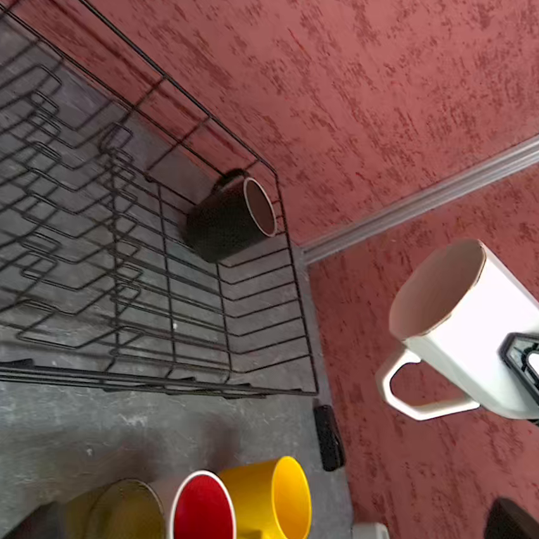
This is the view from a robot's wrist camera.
Next: overall length of the black mug.
(a) 13.1 cm (b) 6.1 cm (c) 60.3 cm (d) 28.1 cm
(a) 13.1 cm
The black mug width?
(a) 13.4 cm (b) 5.9 cm (c) 8.9 cm
(c) 8.9 cm
what depth is the black mug at
(a) 115.0 cm (b) 56.1 cm
(b) 56.1 cm
